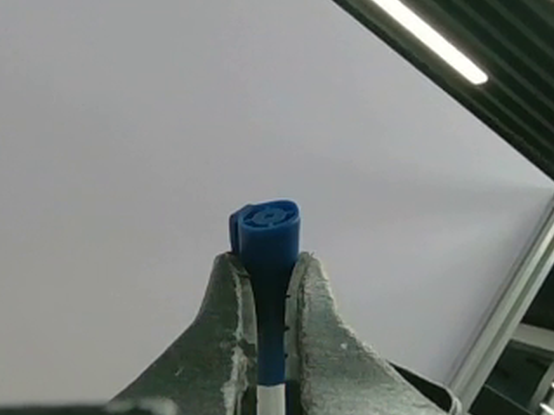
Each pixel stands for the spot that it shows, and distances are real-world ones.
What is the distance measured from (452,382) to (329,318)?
0.859 meters

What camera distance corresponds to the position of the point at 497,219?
940 mm

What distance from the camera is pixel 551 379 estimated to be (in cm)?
500.0

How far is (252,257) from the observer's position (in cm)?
13.8

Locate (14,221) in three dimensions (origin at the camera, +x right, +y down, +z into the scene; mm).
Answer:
(-274, 14, 785)

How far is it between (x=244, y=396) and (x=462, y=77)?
3.316 m

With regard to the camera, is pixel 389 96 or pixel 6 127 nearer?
pixel 6 127

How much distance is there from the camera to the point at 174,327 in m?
0.831

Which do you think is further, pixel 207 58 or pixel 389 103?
pixel 389 103

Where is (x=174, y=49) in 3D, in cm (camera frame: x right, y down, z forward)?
(-11.4, -17.7, 83.1)

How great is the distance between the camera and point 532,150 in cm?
348.6

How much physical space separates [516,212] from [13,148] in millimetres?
606

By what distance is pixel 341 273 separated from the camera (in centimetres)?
88.4

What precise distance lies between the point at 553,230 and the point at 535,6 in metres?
1.853

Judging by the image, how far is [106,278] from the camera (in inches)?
31.91

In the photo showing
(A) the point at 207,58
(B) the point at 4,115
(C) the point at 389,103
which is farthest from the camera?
(C) the point at 389,103

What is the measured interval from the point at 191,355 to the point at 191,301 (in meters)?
0.753

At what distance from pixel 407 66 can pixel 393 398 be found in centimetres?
86.5

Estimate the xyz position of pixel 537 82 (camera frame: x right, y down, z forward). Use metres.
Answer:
(1.041, -0.501, 2.976)

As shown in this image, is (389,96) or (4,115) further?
(389,96)

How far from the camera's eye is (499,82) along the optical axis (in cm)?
314.1

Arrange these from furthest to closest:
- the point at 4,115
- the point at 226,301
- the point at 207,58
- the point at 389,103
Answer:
1. the point at 389,103
2. the point at 207,58
3. the point at 4,115
4. the point at 226,301

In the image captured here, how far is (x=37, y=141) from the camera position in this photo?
791mm
